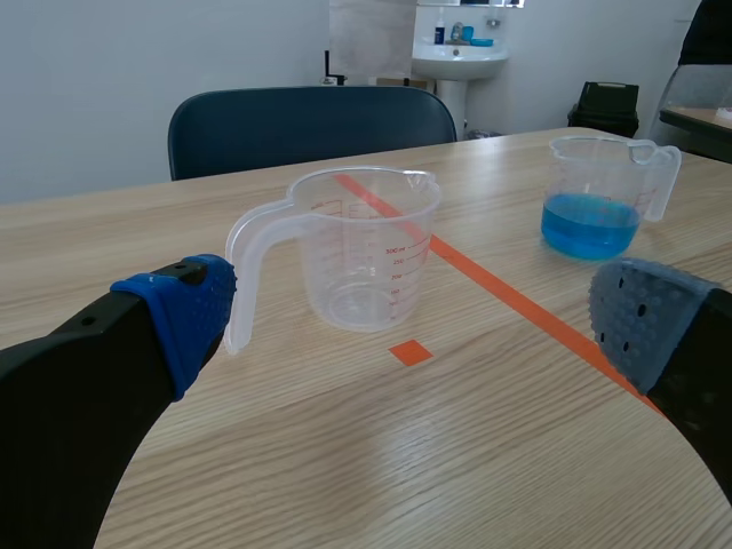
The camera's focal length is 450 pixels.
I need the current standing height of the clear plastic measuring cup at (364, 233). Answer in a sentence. It stands 8.8 centimeters high.
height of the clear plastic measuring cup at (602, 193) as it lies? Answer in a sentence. Its top is 8.5 centimeters up.
